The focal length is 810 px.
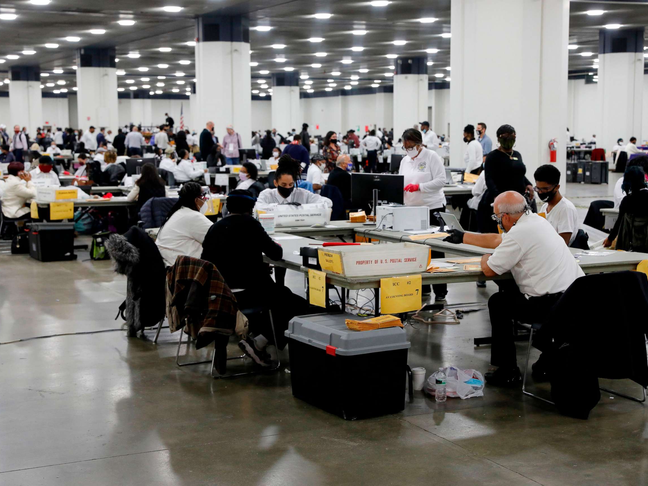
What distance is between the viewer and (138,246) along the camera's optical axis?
18.1 ft

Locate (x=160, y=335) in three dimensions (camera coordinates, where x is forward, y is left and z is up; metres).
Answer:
(5.86, 1.18, -0.67)

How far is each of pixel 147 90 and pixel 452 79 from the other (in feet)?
115

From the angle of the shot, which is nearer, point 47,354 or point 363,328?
point 363,328

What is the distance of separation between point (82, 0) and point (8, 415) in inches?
468

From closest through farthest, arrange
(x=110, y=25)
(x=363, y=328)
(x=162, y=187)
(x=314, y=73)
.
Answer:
(x=363, y=328)
(x=162, y=187)
(x=110, y=25)
(x=314, y=73)

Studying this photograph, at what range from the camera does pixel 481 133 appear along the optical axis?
35.9 ft

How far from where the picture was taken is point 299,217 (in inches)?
254

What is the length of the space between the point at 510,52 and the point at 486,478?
27.5ft

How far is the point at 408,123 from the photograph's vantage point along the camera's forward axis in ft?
82.2

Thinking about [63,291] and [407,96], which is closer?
[63,291]

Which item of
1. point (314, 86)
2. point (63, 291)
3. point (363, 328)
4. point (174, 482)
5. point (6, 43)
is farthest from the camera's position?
point (314, 86)

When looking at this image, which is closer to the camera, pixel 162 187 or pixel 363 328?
pixel 363 328

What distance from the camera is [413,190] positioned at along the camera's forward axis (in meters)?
7.09

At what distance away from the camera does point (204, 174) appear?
1244 centimetres

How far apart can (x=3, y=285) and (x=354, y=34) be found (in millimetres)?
14311

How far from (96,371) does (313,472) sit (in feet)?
6.86

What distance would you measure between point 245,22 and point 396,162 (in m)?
5.74

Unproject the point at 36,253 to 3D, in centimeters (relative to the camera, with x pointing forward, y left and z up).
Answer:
(944, 333, -12)

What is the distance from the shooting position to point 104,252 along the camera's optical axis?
9.57 m

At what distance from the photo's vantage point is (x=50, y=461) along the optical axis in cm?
343

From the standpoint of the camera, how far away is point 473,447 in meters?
3.59

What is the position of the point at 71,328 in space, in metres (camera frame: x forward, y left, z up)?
(6.04, 1.87, -0.64)
